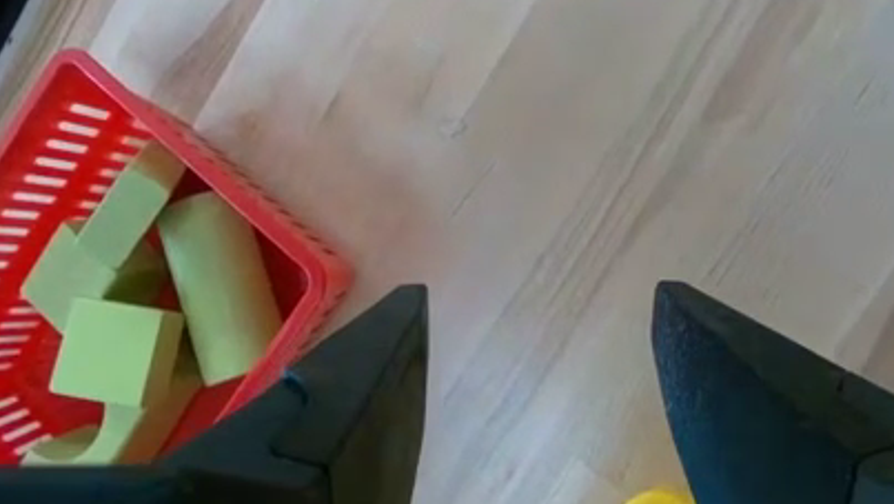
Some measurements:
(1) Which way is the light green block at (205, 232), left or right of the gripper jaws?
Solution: left
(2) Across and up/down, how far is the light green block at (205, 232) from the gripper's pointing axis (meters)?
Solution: left by 0.103 meters / down by 0.037 meters
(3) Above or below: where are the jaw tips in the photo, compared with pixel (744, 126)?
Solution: below
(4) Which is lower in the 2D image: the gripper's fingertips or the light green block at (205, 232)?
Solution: the gripper's fingertips
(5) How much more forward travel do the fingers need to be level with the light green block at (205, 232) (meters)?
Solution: 0.122 meters
